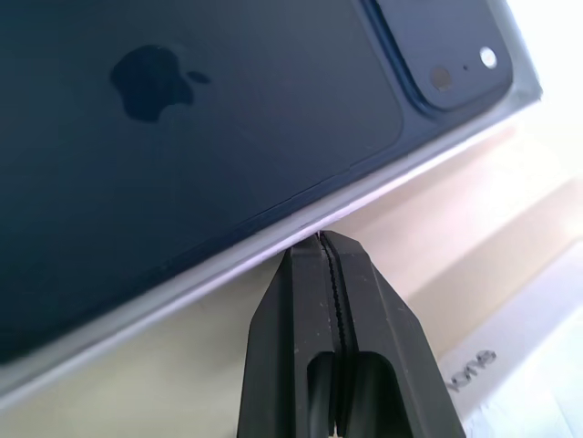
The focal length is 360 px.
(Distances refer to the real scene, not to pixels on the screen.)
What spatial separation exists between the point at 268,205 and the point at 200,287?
0.95 inches

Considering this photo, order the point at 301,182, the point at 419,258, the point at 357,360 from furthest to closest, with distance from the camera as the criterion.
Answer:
the point at 419,258 > the point at 301,182 > the point at 357,360

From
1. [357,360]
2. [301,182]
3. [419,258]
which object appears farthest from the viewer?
[419,258]

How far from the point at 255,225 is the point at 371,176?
34 millimetres

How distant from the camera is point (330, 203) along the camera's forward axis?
9.0 cm

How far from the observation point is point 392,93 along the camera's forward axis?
0.305ft

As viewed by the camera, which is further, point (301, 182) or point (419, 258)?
point (419, 258)

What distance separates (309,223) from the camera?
86 mm

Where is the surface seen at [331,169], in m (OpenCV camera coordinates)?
(0.011, -0.012, 0.091)

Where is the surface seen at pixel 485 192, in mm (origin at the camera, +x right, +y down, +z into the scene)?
(78, -11, 141)

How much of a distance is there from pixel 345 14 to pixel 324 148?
0.117 feet

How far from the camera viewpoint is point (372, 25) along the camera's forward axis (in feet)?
0.31

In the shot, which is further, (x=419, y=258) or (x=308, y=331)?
(x=419, y=258)

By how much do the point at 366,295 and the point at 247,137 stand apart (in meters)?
0.04

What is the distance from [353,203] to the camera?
9.1 centimetres

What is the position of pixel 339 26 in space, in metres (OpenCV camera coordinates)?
(0.013, -0.049, 0.091)

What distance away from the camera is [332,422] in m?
0.07

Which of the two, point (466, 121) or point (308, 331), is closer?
point (308, 331)

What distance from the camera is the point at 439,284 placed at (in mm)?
120

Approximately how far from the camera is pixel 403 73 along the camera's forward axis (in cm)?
9.0

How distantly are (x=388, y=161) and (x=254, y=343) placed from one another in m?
0.06

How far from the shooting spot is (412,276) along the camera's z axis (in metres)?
0.12
